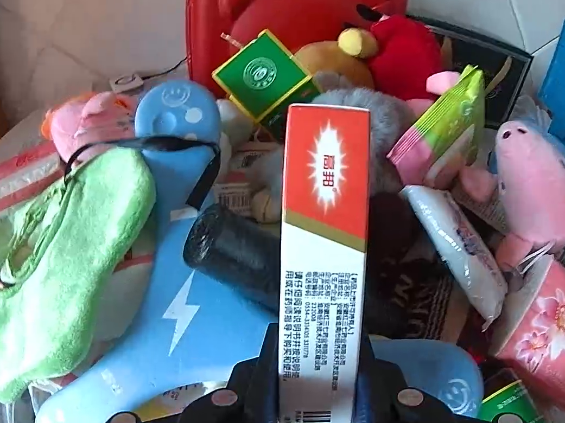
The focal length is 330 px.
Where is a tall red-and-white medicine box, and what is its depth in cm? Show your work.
Pixel: (323, 262)
Opposite edges: (279, 305), (363, 308)
Apparent size = sqrt((363 - 279)^2 + (308 - 305)^2) = 84 px
Physical size: about 2.2 cm
Distance from the camera = focal length * physical size / apparent size = 330 * 2.2 / 84 = 8.6 cm
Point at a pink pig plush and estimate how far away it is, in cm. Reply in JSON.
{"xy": [543, 192], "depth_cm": 20.1}
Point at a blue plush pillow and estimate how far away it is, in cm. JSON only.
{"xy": [184, 306], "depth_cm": 15.3}
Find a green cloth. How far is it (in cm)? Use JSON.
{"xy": [54, 273], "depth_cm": 13.9}
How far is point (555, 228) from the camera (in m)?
0.208
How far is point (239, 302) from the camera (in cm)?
15.7
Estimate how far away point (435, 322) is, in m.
0.205
